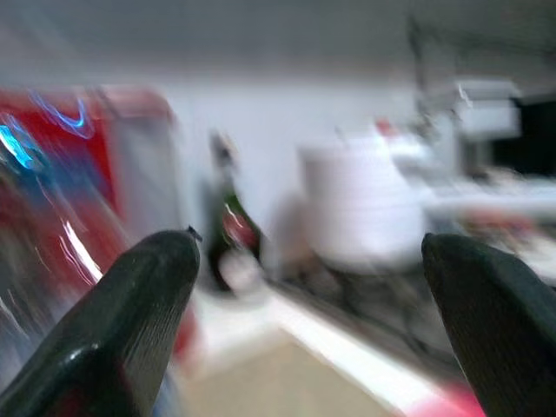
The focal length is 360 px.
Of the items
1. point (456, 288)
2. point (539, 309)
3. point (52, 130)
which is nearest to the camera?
point (539, 309)

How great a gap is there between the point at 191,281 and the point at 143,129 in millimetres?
286

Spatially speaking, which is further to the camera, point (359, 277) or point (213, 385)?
point (359, 277)

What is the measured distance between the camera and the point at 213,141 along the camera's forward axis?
1.720 feet

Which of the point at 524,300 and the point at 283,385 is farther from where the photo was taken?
the point at 283,385

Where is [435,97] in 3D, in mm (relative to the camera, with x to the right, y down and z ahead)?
(368, -263, 839)

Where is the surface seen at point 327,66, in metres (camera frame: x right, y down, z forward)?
(0.099, -0.306, 0.763)

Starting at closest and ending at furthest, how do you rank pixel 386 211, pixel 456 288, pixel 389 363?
pixel 456 288
pixel 389 363
pixel 386 211

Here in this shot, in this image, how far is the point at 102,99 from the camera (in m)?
0.312

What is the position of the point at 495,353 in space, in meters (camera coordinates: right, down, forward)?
(0.041, 0.028, 0.068)

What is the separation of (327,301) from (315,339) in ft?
0.247

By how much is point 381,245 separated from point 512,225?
0.344 meters

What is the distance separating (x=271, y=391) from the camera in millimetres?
312

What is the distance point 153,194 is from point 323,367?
24.1cm

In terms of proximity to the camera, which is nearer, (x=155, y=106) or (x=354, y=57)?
(x=155, y=106)

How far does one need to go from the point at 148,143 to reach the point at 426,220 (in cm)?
38.4

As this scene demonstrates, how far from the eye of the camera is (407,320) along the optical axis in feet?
1.327

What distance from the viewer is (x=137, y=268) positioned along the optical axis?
69 millimetres

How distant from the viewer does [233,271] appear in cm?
51.5

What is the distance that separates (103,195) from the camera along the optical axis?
0.316 m

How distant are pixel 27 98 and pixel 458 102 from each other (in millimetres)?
809

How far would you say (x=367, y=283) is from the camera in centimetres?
50.2

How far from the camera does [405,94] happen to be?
0.866 metres
